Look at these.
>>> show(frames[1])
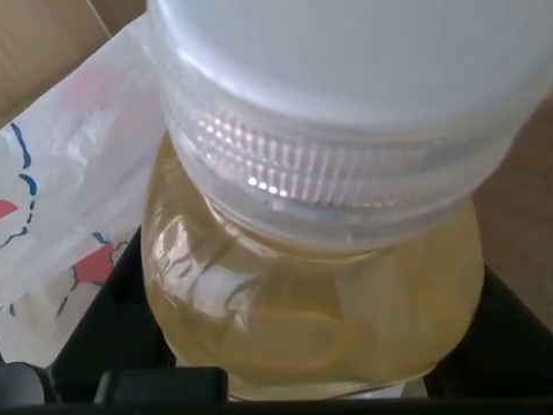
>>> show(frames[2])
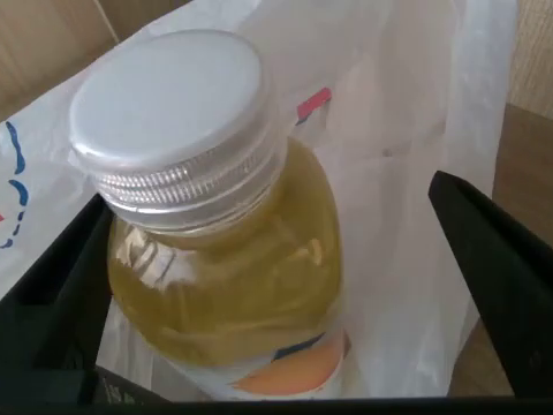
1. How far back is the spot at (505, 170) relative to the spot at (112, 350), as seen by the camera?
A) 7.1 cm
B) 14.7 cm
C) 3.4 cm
C)
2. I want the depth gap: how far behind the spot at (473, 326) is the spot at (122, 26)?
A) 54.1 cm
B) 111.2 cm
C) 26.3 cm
C)
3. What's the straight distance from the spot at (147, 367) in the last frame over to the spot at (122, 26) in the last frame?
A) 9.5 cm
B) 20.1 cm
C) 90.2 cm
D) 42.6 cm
D)
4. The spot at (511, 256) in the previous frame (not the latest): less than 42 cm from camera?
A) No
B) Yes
B)
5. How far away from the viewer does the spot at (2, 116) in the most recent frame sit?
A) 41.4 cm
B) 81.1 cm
A)
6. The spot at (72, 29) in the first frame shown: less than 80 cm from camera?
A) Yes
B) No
A)
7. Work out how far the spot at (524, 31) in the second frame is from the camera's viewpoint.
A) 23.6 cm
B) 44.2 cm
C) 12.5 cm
A)
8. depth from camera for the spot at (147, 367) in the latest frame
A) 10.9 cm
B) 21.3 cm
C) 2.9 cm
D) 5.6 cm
B)
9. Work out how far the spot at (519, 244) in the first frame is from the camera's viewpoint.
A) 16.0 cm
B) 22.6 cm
B)
